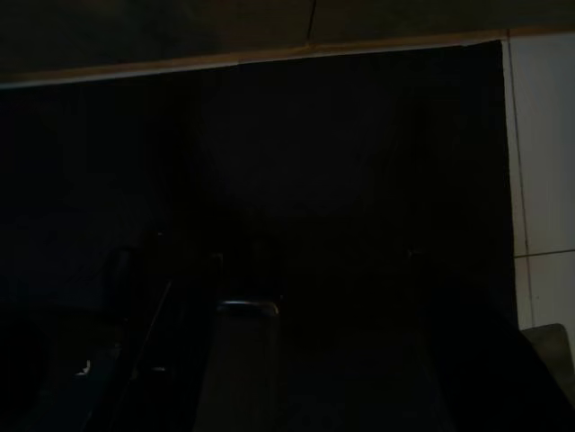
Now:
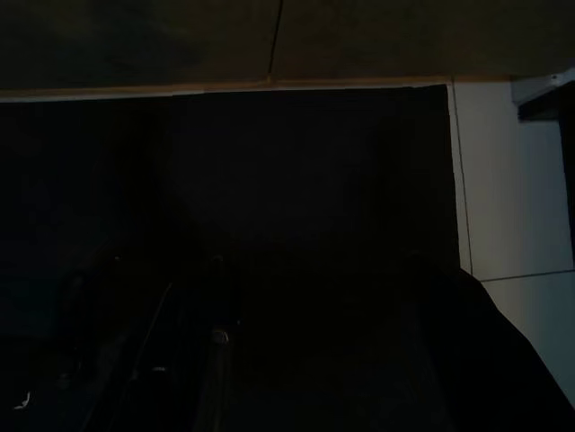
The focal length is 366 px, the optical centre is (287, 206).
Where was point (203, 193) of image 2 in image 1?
[242, 167]
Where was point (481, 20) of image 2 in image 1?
out of view
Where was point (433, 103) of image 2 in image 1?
[485, 63]
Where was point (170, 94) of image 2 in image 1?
[205, 67]
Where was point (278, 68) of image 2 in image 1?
[317, 31]
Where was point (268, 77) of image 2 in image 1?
[306, 42]
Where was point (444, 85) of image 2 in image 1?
[498, 42]
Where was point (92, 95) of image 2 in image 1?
[129, 71]
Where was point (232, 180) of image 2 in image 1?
[270, 153]
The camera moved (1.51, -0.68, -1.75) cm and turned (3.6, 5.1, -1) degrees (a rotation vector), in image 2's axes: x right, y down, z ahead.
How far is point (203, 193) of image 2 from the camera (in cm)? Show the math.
Same point in image 1: (242, 167)
Lens distortion: small
Corrected for the turn = (242, 167) rotated by (-3.6, -5.1, 1) degrees = (209, 189)
Shift in x = 209 - 203 = 6 px, too small to triangulate
Estimated depth: about 69.0 cm
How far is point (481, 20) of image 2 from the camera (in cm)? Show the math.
Same point in image 1: out of view, so can't triangulate
Estimated depth: about 48.7 cm
